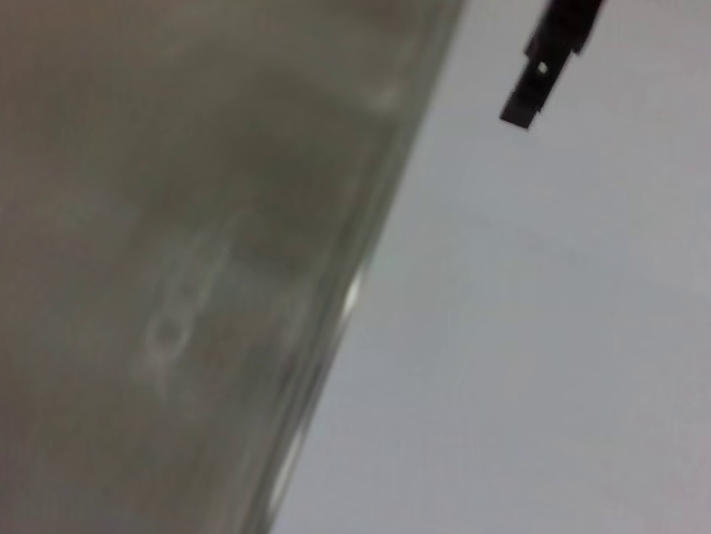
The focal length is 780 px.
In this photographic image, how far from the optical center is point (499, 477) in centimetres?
40.3

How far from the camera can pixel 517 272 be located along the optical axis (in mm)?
460

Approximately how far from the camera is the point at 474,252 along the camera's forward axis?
464 millimetres

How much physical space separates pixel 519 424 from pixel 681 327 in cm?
11.8

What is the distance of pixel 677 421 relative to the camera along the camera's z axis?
430mm

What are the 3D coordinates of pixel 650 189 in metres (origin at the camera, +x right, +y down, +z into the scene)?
(0.184, -0.048, 0.490)

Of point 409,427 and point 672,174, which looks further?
point 672,174

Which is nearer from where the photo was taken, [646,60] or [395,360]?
[395,360]

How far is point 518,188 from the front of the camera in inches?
19.07

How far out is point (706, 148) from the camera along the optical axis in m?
0.506

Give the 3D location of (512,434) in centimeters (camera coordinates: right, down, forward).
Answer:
(8.2, 8.8, 41.5)

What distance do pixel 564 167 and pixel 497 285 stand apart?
0.095 m

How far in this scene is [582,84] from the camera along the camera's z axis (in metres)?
0.520

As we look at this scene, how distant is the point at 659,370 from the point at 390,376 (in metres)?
0.153

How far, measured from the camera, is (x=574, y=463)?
411 mm

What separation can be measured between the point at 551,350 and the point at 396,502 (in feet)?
0.399

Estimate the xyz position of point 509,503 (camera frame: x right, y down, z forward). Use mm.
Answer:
(78, 119, 400)

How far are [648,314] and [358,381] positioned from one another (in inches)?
6.85

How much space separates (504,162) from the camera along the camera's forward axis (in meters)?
0.491

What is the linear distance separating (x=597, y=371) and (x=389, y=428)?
12.3 cm

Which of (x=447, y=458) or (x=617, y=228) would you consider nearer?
(x=447, y=458)
